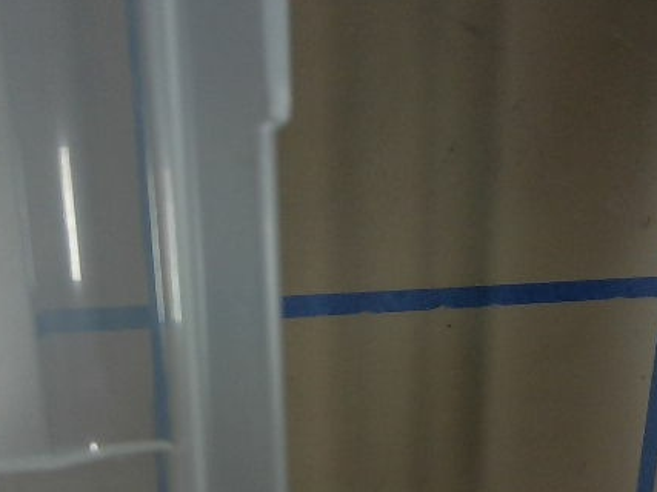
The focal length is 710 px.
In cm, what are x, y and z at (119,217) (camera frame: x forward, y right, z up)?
(28.4, -8.3, 1.1)

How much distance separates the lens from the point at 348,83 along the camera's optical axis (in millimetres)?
289

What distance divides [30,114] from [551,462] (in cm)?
28.3

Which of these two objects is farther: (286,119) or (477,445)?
(477,445)

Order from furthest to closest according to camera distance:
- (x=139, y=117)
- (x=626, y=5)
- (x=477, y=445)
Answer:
1. (x=477, y=445)
2. (x=626, y=5)
3. (x=139, y=117)

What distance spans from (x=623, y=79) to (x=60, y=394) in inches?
10.83

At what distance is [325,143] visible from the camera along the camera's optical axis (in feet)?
0.96

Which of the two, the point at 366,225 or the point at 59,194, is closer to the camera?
the point at 59,194

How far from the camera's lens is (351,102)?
0.955 feet

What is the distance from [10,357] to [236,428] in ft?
0.32

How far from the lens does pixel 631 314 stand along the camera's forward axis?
0.34m

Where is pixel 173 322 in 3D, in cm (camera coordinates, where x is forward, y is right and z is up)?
(29.7, -6.5, -3.2)

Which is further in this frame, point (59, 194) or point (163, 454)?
point (163, 454)

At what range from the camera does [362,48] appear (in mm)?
287

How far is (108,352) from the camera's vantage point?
29.6cm

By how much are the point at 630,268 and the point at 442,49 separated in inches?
5.37

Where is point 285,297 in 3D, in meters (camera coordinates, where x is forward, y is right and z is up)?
(0.304, -0.018, -0.022)

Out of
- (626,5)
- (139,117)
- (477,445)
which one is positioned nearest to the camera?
(139,117)

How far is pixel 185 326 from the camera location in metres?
0.30

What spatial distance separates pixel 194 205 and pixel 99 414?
0.10 m

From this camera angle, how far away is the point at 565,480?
0.35 m

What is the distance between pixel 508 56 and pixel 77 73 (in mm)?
172

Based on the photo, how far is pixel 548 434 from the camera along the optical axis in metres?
0.34
